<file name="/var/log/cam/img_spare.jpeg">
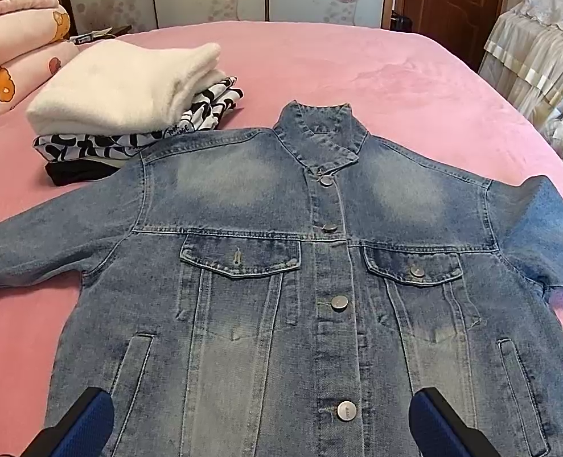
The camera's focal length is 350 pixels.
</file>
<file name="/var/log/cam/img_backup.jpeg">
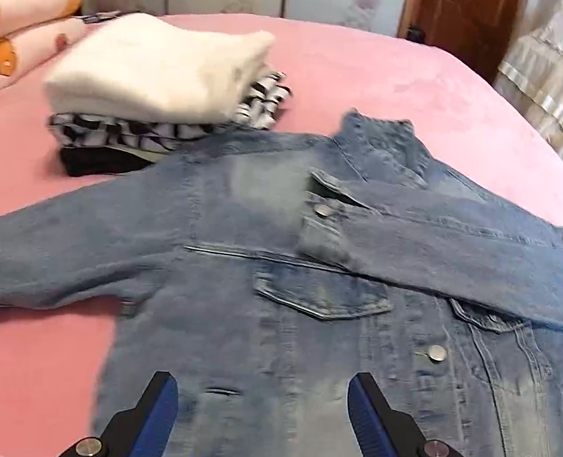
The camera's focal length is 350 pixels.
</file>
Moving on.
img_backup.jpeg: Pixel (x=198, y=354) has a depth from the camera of 9.9 inches.
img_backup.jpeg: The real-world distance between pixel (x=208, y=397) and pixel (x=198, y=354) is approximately 1.4 inches.
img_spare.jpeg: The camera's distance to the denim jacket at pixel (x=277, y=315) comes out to 12.6 inches.
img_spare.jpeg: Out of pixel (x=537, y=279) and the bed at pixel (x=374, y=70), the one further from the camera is the bed at pixel (x=374, y=70).
